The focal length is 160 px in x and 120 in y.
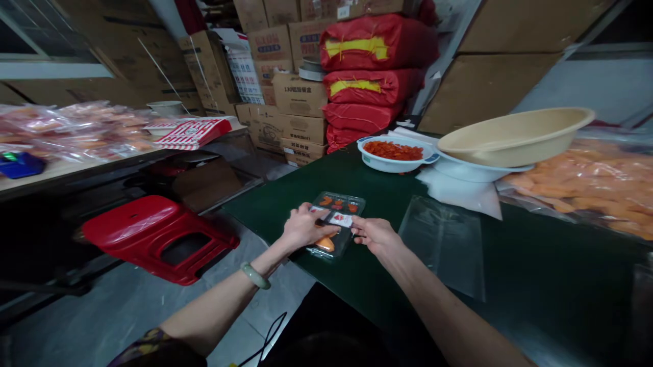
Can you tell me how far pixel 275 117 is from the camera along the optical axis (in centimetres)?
154.8

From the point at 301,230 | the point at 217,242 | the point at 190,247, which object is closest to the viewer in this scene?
the point at 301,230

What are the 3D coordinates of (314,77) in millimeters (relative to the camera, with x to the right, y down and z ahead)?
(-49, -925, 1042)

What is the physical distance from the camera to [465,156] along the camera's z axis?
0.474 m

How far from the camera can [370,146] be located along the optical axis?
0.643 m

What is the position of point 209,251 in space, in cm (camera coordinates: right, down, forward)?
(-61.3, 49.8, 87.2)

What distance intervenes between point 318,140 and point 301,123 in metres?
0.245

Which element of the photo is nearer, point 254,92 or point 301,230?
point 301,230

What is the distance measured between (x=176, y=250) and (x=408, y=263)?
1.415 metres

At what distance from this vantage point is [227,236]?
1.003m

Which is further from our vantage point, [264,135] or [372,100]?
[264,135]

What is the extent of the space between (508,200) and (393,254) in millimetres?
486

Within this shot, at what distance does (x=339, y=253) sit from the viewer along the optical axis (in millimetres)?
317

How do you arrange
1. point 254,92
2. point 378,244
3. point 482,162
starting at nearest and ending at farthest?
1. point 378,244
2. point 482,162
3. point 254,92

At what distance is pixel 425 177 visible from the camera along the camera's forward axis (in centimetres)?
53.7

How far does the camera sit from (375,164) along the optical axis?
553 millimetres

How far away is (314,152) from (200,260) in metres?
1.290

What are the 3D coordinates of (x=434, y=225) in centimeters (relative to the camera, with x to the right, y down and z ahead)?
(27.0, 13.5, 37.9)

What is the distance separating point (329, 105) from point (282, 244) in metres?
1.226

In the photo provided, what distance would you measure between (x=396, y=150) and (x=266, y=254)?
617 millimetres

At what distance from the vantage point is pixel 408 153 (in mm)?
609

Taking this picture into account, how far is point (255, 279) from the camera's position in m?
0.231

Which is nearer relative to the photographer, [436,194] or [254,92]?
[436,194]
